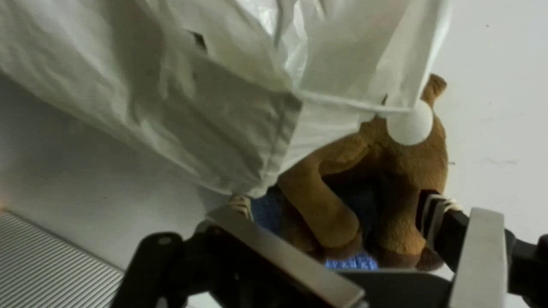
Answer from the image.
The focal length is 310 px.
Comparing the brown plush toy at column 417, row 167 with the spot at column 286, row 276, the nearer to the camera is the spot at column 286, row 276.
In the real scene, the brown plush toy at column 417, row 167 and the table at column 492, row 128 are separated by 6.2 centimeters, point to point.
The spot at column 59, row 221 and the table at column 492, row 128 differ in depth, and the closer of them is the table at column 492, row 128.
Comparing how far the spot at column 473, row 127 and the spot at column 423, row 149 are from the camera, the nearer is the spot at column 423, row 149.
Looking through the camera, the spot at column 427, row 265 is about 17.9 centimeters away.
